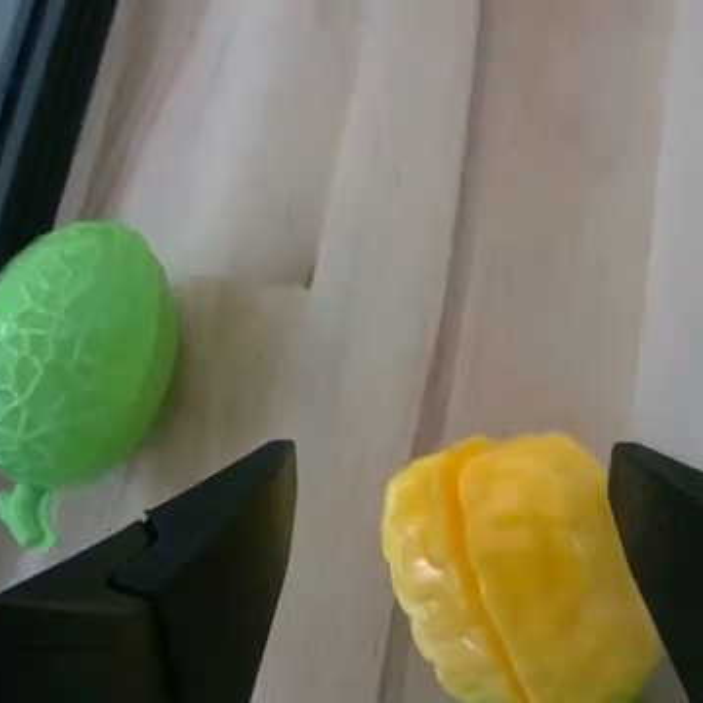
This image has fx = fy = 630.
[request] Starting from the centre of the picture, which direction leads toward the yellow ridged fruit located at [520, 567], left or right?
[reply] right
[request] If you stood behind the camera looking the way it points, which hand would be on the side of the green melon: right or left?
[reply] left
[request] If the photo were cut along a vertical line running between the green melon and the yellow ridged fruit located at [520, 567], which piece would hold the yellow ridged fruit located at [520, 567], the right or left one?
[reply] right
